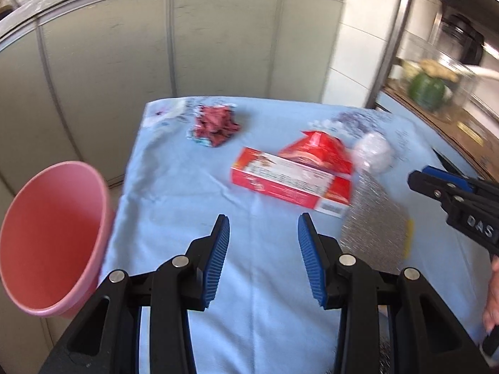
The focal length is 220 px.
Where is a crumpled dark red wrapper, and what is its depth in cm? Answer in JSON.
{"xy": [215, 124], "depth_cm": 27.3}
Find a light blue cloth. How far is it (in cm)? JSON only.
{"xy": [181, 180], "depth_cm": 24.9}
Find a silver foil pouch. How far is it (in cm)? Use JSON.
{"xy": [373, 237], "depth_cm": 20.3}
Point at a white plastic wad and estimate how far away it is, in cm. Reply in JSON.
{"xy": [373, 151], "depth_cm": 26.5}
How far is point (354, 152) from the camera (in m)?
0.28
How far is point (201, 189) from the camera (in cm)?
24.5
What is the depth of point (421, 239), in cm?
22.0
